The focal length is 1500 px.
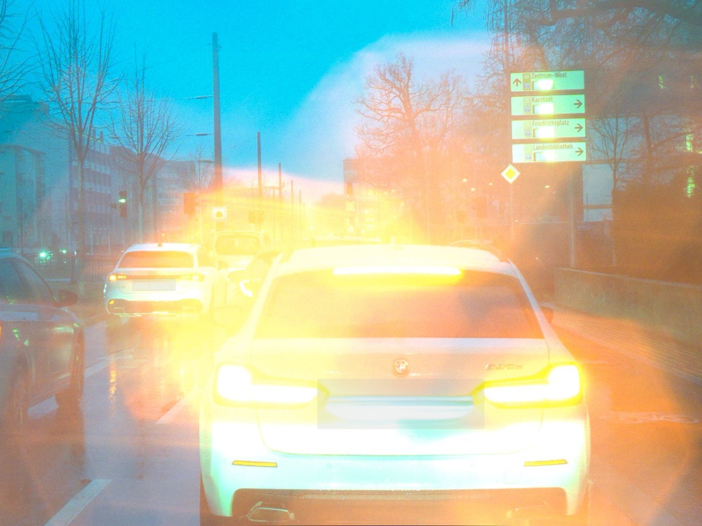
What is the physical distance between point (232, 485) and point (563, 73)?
3029cm

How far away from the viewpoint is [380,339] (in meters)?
6.35

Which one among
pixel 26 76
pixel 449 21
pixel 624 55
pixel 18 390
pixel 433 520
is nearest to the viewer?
pixel 433 520

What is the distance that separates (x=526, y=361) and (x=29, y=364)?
16.9ft

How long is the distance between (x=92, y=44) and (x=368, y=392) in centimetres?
2907

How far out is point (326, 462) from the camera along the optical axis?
6.34 metres

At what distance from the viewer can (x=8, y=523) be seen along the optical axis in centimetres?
1047

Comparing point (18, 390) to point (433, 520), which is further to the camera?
point (18, 390)

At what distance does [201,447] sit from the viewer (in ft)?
21.0

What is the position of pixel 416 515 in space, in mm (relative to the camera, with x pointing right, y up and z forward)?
(272, -1051, 6290)

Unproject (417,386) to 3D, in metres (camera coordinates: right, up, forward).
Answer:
(0.28, -0.52, 6.33)

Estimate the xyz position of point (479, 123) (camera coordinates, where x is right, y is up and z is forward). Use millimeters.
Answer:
(3083, 3326, 35932)

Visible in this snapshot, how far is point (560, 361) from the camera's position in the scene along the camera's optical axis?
635 centimetres

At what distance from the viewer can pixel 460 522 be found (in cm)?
629

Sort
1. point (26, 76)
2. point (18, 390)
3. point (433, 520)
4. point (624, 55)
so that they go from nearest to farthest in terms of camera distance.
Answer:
point (433, 520)
point (18, 390)
point (26, 76)
point (624, 55)

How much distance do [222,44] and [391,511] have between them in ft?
183

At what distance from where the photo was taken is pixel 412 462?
6327mm

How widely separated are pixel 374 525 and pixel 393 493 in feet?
0.53

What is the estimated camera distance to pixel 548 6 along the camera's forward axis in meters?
31.9

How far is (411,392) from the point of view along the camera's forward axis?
6.36 m

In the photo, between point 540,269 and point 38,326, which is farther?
point 38,326

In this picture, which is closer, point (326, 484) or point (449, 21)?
point (326, 484)

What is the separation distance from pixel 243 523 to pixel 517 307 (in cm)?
147
